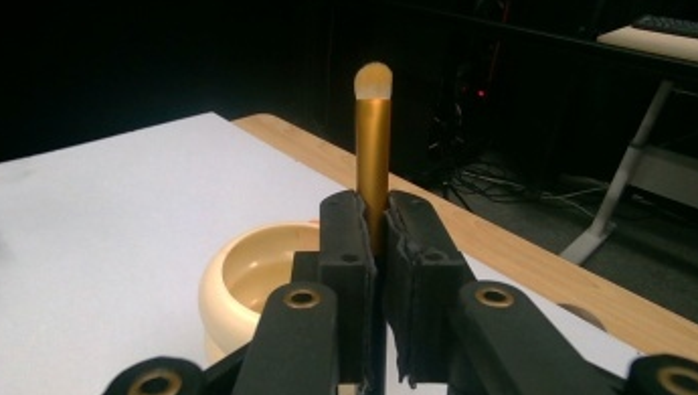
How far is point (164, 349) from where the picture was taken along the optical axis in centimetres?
30.2

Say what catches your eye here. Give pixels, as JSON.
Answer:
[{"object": "brush", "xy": [373, 140]}]

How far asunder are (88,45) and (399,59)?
1070mm

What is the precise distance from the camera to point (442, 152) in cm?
190.6

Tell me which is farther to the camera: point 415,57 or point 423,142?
point 423,142

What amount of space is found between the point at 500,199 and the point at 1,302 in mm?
1824

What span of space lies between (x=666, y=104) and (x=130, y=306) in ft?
5.475

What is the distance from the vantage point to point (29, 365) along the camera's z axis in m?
0.280

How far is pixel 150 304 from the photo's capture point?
0.334 metres

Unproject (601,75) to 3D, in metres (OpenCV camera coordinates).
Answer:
(0.984, -0.473, 1.738)

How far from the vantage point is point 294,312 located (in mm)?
66

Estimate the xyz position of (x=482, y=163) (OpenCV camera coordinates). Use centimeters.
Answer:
(65.2, -16.8, 217.4)

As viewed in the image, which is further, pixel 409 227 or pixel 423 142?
pixel 423 142

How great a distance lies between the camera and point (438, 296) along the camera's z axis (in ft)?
0.251

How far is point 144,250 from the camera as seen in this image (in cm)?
38.6

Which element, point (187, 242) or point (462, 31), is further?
point (462, 31)

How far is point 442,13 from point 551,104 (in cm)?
76.5

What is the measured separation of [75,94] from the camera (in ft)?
3.215
